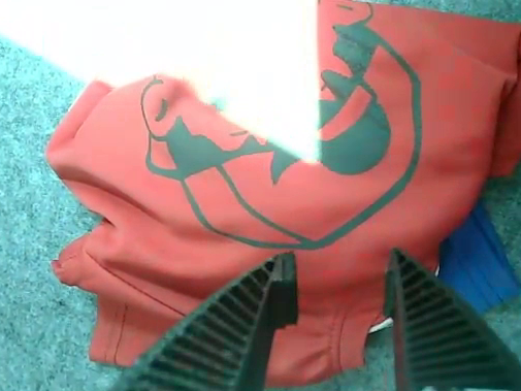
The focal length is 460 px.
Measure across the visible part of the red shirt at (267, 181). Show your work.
Real span ≈ 21.7 cm
Edges: (46, 150), (469, 210)
Span in pixels = sqrt((469 - 46)^2 + (210 - 150)^2) = 427 px
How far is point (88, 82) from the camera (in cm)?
28.1
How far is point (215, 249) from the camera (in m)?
0.210
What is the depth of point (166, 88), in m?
0.214
